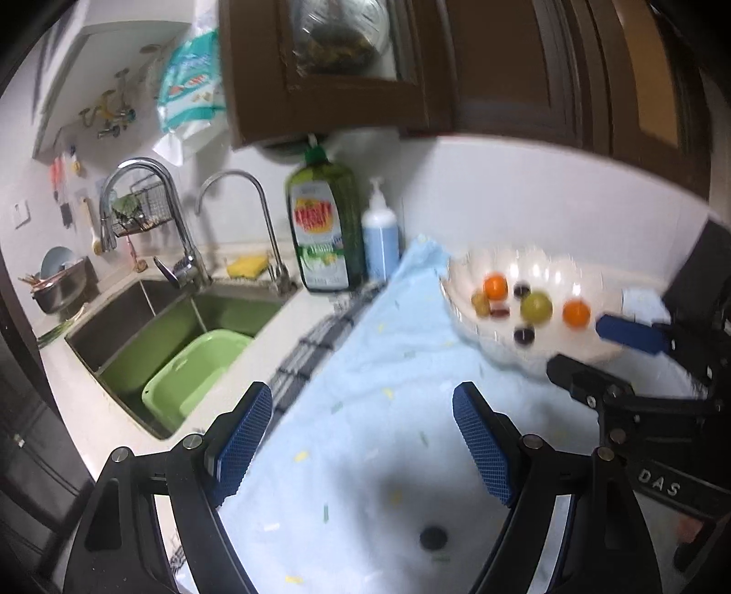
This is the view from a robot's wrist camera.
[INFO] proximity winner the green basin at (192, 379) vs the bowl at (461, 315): the bowl
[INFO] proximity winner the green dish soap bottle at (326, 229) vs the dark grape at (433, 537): the dark grape
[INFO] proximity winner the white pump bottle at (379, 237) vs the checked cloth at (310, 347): the checked cloth
